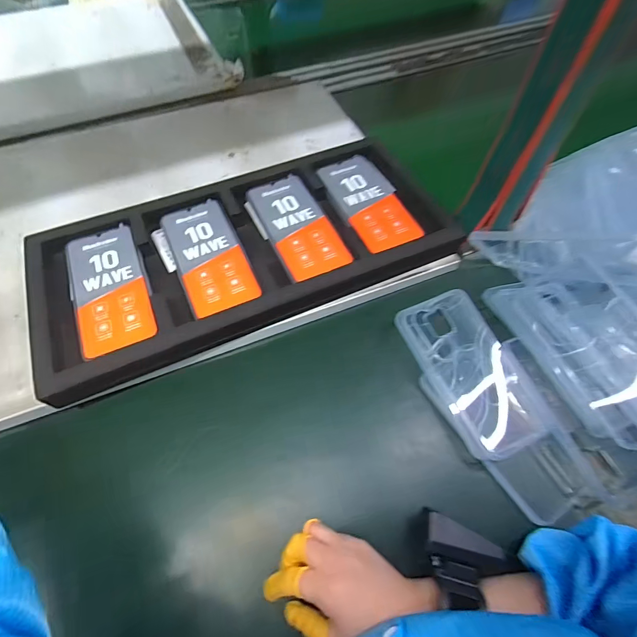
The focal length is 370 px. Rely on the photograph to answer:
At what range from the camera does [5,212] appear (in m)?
0.507

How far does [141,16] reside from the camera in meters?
0.817

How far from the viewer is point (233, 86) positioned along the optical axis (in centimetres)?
69.4

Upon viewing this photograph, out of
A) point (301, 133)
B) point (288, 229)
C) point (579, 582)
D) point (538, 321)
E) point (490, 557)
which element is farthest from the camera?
point (301, 133)

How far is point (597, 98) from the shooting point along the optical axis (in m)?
0.983

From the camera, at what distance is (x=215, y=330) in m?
0.385

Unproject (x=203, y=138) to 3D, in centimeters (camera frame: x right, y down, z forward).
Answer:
(-18.5, -29.0, 59.2)

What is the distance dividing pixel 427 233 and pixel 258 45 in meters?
0.940

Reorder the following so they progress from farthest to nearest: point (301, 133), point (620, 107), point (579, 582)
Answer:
point (620, 107)
point (301, 133)
point (579, 582)

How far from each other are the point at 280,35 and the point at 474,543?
4.066ft

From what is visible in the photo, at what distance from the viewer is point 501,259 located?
474 millimetres

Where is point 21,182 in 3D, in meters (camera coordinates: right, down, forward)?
(-0.435, -0.199, 0.538)

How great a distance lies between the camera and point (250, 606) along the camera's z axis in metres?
0.325

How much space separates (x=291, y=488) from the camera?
36.5 centimetres

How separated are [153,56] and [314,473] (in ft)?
2.622

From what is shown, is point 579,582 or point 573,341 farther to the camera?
point 573,341

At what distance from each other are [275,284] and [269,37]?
971 millimetres

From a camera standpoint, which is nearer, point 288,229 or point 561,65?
point 561,65

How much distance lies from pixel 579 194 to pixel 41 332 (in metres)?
0.637

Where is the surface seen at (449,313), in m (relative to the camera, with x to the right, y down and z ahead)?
(0.149, -0.005, 0.419)

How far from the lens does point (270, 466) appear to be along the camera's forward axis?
37.3 cm

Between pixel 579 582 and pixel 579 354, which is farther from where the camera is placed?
pixel 579 354

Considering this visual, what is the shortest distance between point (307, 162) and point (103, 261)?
0.295m
